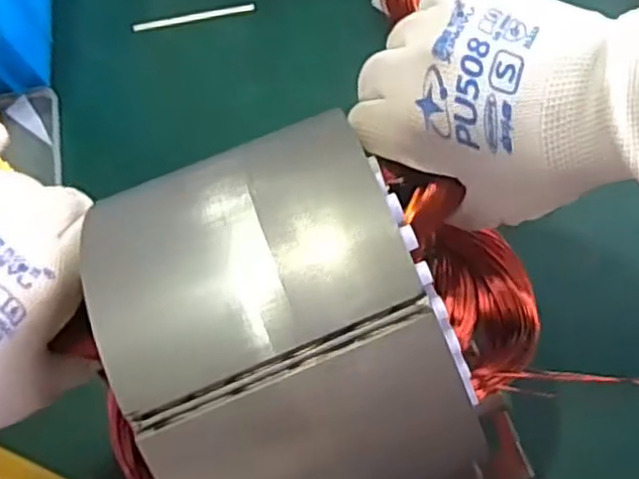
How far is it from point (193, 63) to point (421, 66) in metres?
0.317

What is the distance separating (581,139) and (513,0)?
0.062 m

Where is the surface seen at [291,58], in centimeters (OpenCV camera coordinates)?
(-1.6, -13.0, 52.3)

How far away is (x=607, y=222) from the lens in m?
0.435

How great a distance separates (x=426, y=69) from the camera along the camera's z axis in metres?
0.249

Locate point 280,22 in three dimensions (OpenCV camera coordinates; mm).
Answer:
(-24, -158, 530)

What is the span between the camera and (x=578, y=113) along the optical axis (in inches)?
9.04

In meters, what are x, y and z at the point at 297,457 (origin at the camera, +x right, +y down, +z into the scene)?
(-0.005, 0.070, 0.231)

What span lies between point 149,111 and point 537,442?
0.346 metres

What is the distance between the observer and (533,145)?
0.239 meters

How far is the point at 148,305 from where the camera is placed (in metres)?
0.241

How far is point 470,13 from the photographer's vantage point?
25.1cm

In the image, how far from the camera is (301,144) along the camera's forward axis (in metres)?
0.259

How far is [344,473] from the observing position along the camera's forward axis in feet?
0.772

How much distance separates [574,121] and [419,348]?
94 mm

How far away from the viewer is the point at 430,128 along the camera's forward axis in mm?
247

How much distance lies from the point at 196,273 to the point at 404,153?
0.087m

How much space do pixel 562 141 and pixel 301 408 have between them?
126mm
